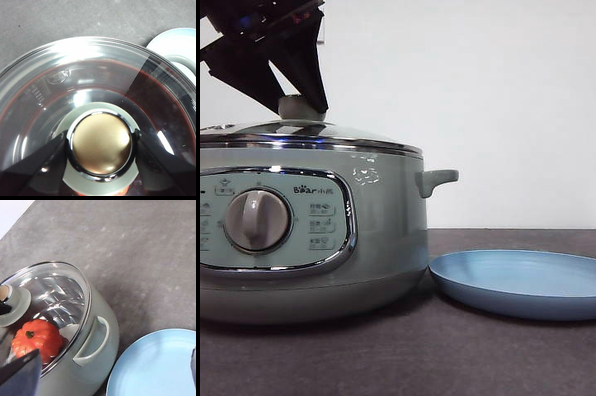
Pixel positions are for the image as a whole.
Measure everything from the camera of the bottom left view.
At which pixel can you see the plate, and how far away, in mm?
(169, 386), 379 mm

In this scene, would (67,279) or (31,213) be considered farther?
(31,213)

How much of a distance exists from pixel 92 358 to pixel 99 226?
483mm

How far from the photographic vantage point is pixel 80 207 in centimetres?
84.3

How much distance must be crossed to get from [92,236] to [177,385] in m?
0.471

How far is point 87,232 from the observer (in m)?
0.738

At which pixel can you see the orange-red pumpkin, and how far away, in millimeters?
(37,336), 418 millimeters

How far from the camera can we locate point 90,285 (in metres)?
0.396

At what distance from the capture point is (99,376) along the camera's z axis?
389 millimetres

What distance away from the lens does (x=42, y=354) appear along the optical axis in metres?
0.415

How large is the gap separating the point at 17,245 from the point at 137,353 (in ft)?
2.007

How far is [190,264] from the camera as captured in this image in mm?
503

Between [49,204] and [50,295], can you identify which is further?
[49,204]

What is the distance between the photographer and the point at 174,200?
0.652 m

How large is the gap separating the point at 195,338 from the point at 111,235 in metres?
0.388

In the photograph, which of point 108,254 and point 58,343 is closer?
point 58,343

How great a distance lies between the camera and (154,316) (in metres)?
0.467

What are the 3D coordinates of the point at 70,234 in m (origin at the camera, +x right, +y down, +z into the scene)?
(-0.080, -0.187, 0.767)

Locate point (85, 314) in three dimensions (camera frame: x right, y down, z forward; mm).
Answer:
(-17, 24, 359)
